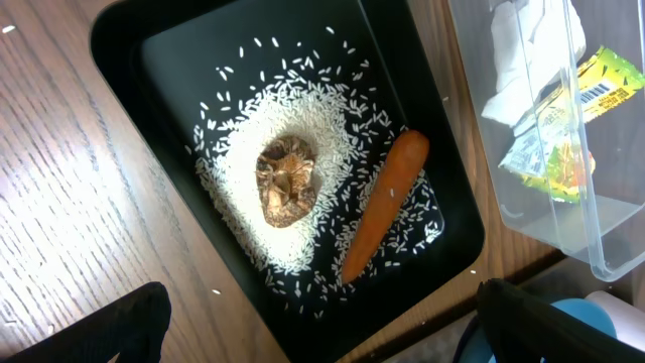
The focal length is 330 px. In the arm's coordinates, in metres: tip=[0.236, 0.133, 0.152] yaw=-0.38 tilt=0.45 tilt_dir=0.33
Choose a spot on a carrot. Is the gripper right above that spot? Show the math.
Carrot: pixel (410, 147)
Where the gripper would land: (249, 193)
Gap right in the image ≈ 0.119 m
Gap up in the image ≈ 0.034 m
Image right, in the arm's axes = (cos(yaw), sin(yaw)) = (cos(-0.38), sin(-0.38)) = (0.929, -0.371)
Image up, in the arm's axes = (-sin(yaw), cos(yaw)) = (0.371, 0.929)
Move = gap right * image right + gap up * image up = 0.119 * (0.929, -0.371) + 0.034 * (0.371, 0.929) = (0.123, -0.013) m
Goal = tip + move = (0.236, 0.133) + (0.123, -0.013) = (0.359, 0.120) m
Length of the move = sqrt(0.123^2 + (-0.013)^2) = 0.124 m
Lined up (within 0.02 m)? 0.124 >= 0.02, so no
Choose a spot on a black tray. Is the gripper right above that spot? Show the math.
Black tray: pixel (375, 21)
Where the gripper would land: (249, 193)
Gap right in the image ≈ 0.096 m
Gap up in the image ≈ 0.128 m
Image right, in the arm's axes = (cos(yaw), sin(yaw)) = (cos(-0.38), sin(-0.38)) = (0.929, -0.371)
Image up, in the arm's axes = (-sin(yaw), cos(yaw)) = (0.371, 0.929)
Move = gap right * image right + gap up * image up = 0.096 * (0.929, -0.371) + 0.128 * (0.371, 0.929) = (0.137, 0.083) m
Goal = tip + move = (0.236, 0.133) + (0.137, 0.083) = (0.373, 0.216) m
Length of the move = sqrt(0.137^2 + 0.083^2) = 0.160 m
Lined up (within 0.02 m)? 0.160 >= 0.02, so no
